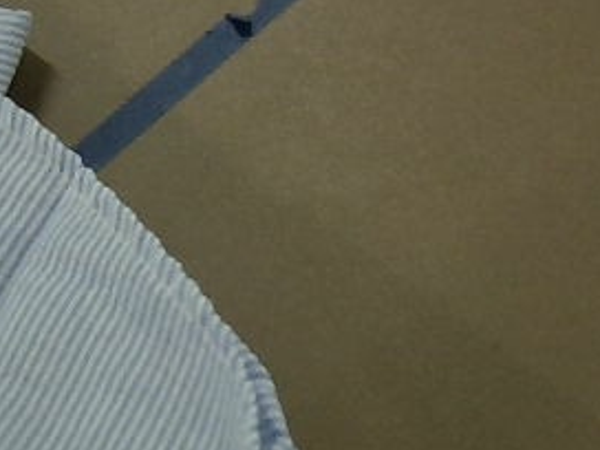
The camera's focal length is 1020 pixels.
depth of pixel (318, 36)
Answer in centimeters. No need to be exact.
24 cm
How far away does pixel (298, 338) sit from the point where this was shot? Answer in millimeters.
213 mm
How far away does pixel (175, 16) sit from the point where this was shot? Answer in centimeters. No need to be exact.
26 cm
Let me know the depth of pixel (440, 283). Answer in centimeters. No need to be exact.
21 cm
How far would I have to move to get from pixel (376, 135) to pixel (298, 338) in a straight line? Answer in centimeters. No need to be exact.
5 cm
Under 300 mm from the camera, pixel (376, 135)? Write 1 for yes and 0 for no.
1
